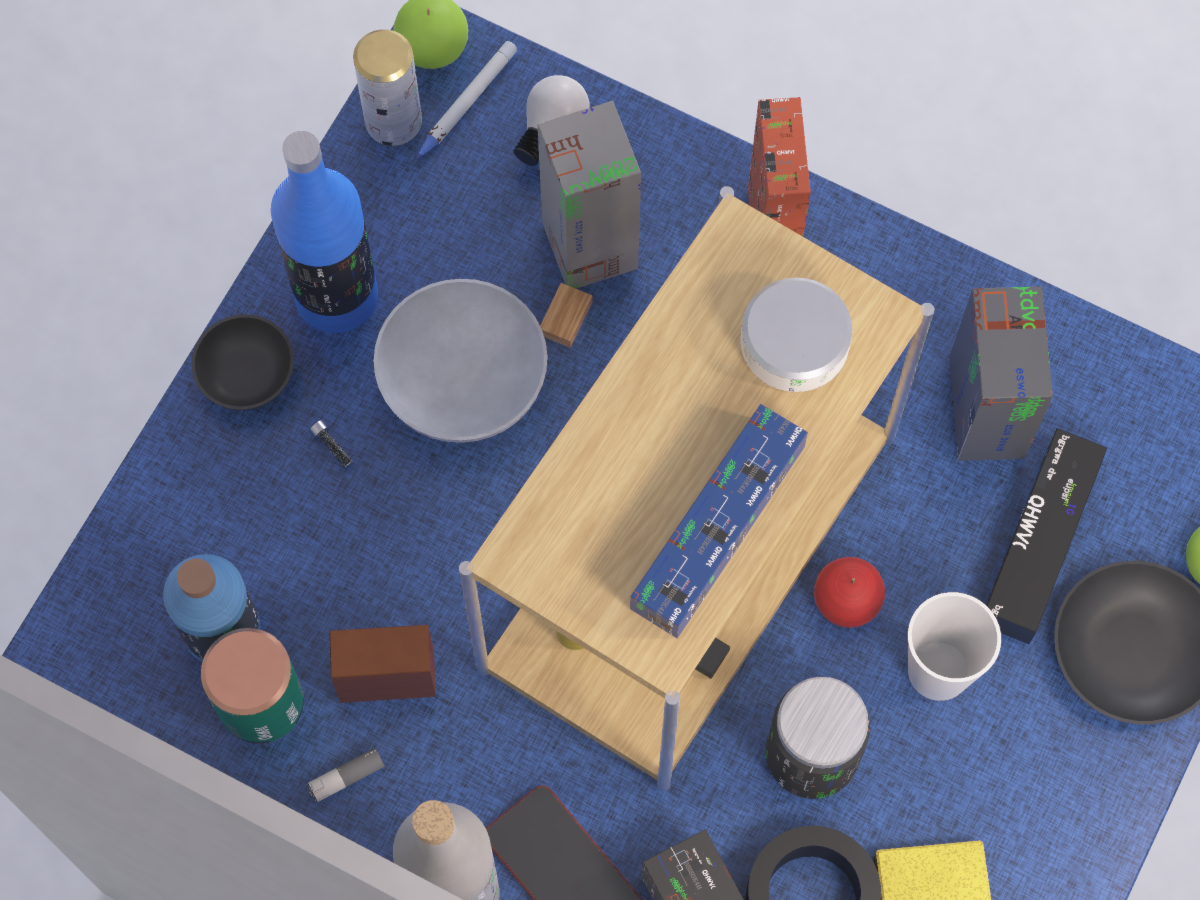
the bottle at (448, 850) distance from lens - 6.5 ft
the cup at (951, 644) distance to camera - 7.5 ft
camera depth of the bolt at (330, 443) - 7.7 ft
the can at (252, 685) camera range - 7.1 ft
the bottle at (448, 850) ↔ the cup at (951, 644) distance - 1.8 ft
